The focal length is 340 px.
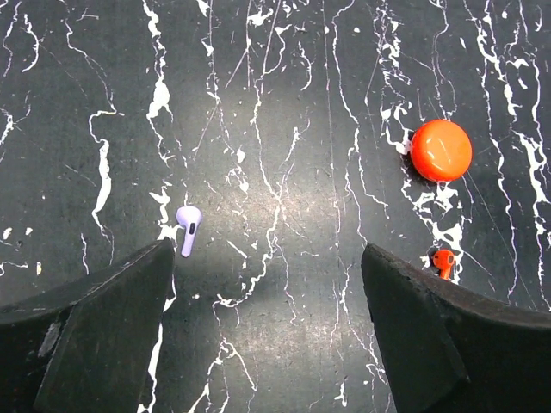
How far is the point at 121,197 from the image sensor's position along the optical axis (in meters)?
0.222

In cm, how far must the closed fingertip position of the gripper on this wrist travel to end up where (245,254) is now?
8.8

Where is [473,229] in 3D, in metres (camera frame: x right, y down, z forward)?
(0.168, 0.017, 0.276)

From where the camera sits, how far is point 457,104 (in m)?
0.288

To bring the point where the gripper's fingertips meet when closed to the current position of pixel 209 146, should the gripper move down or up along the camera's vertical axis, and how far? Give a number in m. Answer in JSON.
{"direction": "up", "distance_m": 0.063}

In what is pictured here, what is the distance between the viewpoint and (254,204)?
9.46 inches

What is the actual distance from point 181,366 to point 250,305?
5.9 centimetres

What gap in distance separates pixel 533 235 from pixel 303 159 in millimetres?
215

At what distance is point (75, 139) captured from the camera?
0.220 meters

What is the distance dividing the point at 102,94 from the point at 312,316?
0.693 feet

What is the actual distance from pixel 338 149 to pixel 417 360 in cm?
18.9

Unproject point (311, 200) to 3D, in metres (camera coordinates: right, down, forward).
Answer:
(0.031, -0.006, 0.250)

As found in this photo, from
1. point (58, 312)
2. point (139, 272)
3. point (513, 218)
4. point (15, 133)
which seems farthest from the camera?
point (513, 218)

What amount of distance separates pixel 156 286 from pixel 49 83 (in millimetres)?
177

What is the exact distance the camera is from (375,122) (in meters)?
0.269

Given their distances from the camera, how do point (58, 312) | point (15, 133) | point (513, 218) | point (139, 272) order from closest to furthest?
point (58, 312), point (139, 272), point (15, 133), point (513, 218)

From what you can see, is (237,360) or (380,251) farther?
(237,360)

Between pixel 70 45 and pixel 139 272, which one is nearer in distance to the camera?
pixel 139 272

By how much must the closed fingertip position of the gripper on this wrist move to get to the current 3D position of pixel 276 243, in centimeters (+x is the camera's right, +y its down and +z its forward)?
(0.7, 0.6, 9.1)

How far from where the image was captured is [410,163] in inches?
10.67

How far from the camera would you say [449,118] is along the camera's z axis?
284 millimetres

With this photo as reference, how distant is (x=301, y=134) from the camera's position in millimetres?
254

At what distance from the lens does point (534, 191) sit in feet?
0.965

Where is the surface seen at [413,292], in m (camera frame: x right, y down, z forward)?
(0.041, 0.024, 0.095)

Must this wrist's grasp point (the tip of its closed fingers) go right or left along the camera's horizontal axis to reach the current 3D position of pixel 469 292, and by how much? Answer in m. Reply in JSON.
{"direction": "right", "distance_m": 0.057}

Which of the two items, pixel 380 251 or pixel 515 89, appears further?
pixel 515 89

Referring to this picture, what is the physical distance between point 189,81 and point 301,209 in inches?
4.81
